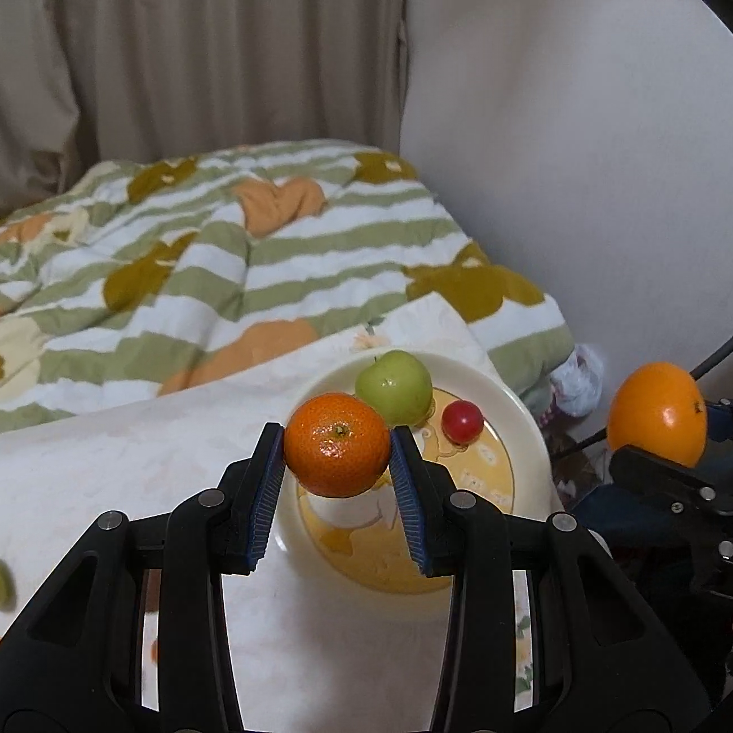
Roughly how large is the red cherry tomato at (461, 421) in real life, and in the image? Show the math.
Actual size: about 3.2 cm
Edges: (446, 437), (477, 406)
Apparent size = sqrt((477 - 446)^2 + (437 - 406)^2) = 44 px
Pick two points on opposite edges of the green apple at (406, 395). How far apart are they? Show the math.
Actual size: about 5.4 cm
Edges: (372, 364), (428, 415)
Apparent size = sqrt((428 - 372)^2 + (415 - 364)^2) = 76 px
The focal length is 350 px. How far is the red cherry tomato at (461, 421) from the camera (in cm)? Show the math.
Depth = focal length * actual size / apparent size = 350 * 3.2 / 44 = 25.5 cm
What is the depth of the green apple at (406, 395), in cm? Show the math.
Depth = focal length * actual size / apparent size = 350 * 5.4 / 76 = 24.9 cm
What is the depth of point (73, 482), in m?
0.208
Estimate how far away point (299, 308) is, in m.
0.549
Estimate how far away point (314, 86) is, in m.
1.003
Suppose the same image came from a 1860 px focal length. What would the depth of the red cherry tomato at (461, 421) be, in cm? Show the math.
Depth = focal length * actual size / apparent size = 1860 * 3.2 / 44 = 135.3 cm
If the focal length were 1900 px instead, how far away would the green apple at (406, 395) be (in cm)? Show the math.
Depth = focal length * actual size / apparent size = 1900 * 5.4 / 76 = 135.0 cm
